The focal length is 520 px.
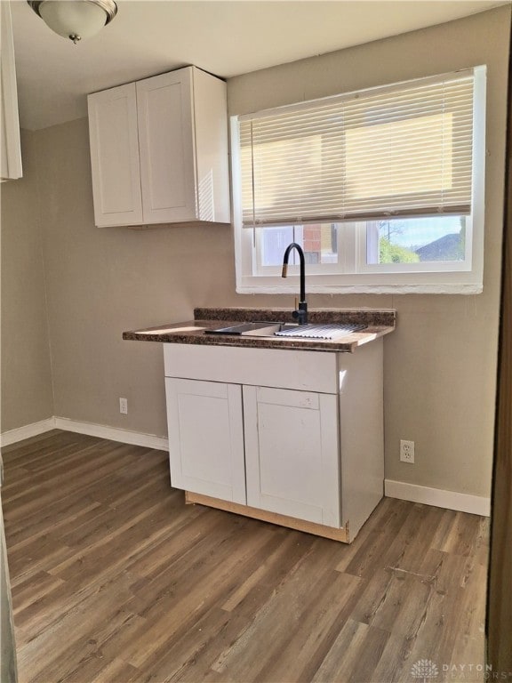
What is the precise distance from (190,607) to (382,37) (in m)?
2.63

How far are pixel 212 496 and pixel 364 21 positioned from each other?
2312 millimetres

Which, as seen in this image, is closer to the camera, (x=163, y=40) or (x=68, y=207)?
(x=163, y=40)

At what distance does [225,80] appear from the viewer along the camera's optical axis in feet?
9.61

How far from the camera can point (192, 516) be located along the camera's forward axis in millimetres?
2580

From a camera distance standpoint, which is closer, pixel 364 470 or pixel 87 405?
pixel 364 470

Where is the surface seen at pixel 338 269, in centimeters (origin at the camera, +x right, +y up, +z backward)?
(44, 39, -277)

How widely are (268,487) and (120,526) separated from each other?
2.50 feet

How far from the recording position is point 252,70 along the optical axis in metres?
2.82

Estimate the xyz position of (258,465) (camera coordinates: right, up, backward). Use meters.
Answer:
(0.01, -0.58, -2.39)

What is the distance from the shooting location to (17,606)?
1.94m

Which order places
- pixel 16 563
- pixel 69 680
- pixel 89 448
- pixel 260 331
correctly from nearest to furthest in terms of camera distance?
1. pixel 69 680
2. pixel 16 563
3. pixel 260 331
4. pixel 89 448

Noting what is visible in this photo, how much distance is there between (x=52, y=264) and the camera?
3939 millimetres

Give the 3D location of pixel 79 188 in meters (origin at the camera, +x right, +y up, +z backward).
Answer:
(-1.26, 1.09, -3.67)

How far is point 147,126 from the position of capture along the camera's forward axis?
288cm

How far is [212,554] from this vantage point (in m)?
2.24

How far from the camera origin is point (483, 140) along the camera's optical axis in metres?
2.30

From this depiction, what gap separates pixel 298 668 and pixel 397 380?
4.74 feet

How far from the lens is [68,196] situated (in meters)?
3.75

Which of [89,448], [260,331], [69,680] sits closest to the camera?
[69,680]

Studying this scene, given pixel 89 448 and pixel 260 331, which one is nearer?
pixel 260 331

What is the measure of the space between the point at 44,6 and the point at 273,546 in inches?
93.0

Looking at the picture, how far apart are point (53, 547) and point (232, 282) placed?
1.69m
